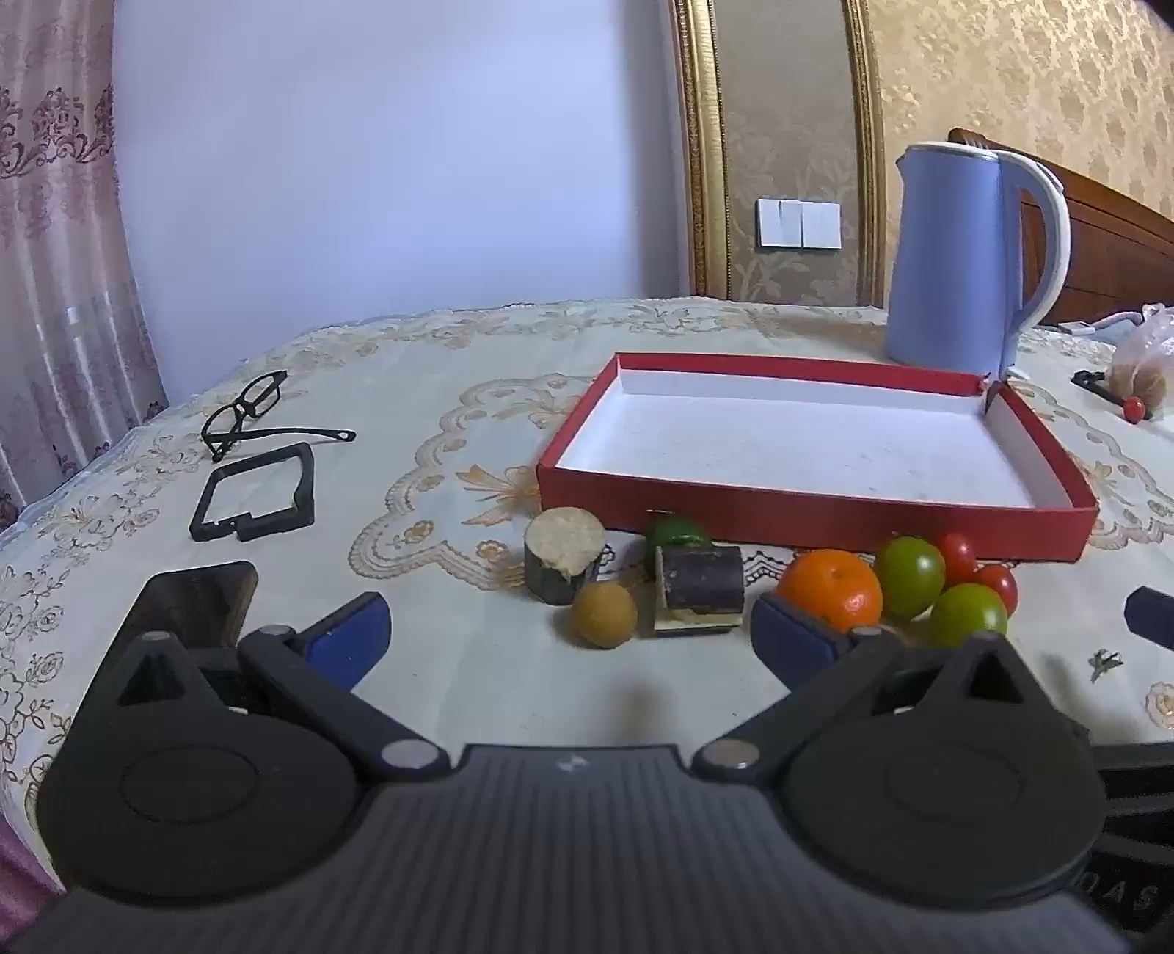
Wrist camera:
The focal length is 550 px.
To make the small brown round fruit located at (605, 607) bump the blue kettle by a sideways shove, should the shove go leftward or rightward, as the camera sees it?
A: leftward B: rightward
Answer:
B
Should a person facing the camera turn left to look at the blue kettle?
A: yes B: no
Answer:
A
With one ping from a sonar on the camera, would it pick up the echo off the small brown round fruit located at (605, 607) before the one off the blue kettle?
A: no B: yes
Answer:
B
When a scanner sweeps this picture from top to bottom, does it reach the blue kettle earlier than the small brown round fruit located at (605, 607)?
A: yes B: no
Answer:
A
